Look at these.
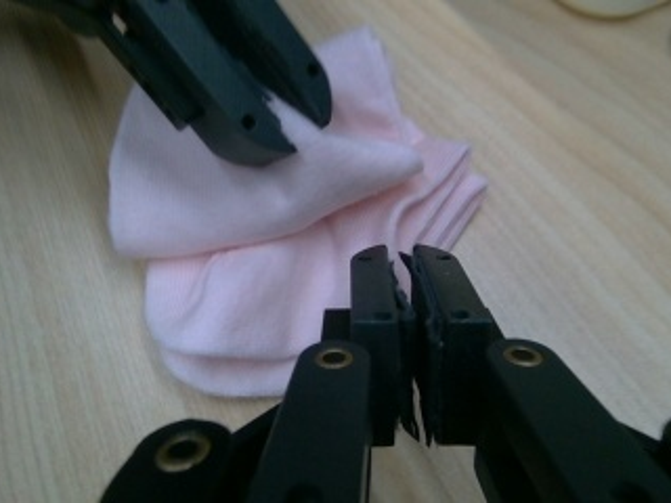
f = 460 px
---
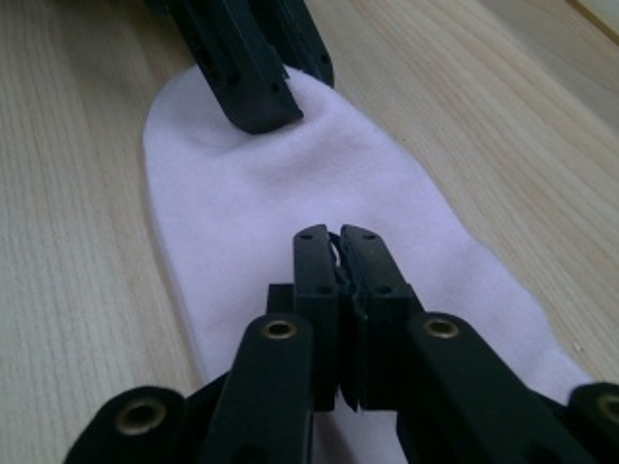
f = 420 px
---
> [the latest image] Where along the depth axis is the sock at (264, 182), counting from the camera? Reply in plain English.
11.2 centimeters, roughly.
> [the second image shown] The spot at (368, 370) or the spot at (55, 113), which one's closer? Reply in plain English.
The spot at (368, 370) is in front.
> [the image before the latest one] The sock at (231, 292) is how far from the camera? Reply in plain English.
10.4 centimeters from the camera.
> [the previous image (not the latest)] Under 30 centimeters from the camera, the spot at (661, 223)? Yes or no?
Yes
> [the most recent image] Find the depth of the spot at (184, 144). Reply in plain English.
That's 12.2 centimeters.
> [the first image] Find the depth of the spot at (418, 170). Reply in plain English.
Maybe 10.9 centimeters.
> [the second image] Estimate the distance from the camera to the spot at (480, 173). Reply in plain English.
The depth is 14.2 centimeters.
